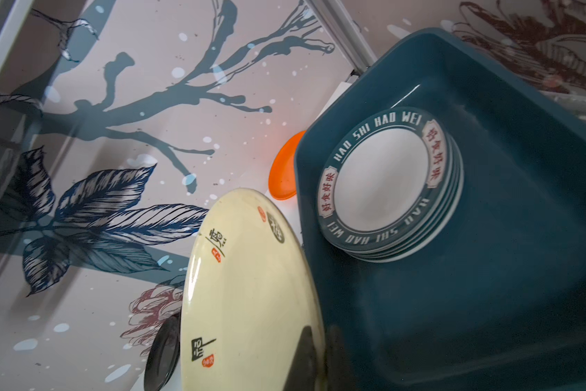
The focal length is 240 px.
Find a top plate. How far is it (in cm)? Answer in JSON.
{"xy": [386, 172], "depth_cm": 29.7}
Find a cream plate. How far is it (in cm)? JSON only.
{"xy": [249, 294], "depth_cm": 14.8}
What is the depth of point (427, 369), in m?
0.216
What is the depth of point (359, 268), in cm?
30.1
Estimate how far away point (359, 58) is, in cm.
49.5
